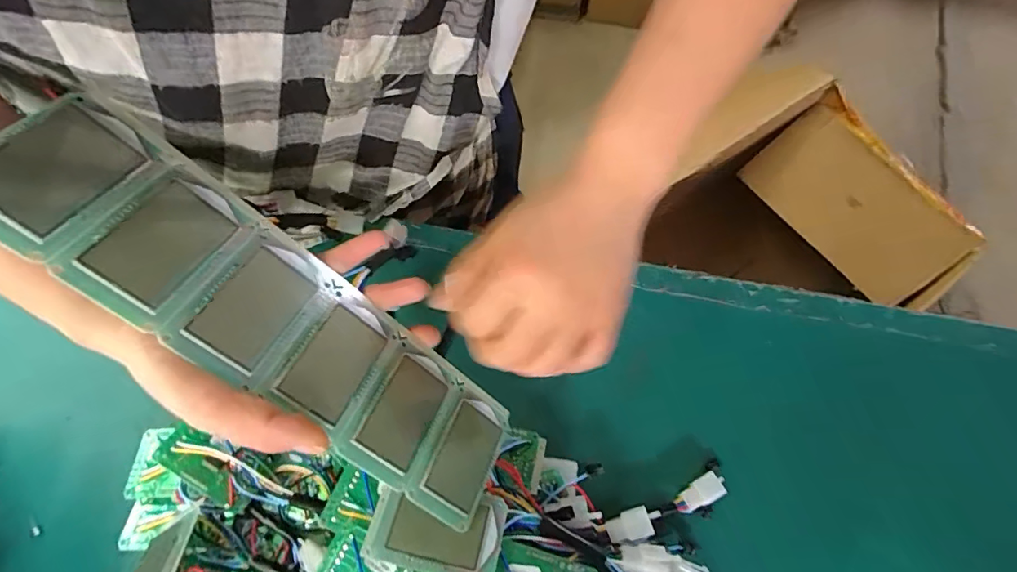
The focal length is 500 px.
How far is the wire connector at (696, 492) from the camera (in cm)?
36.5
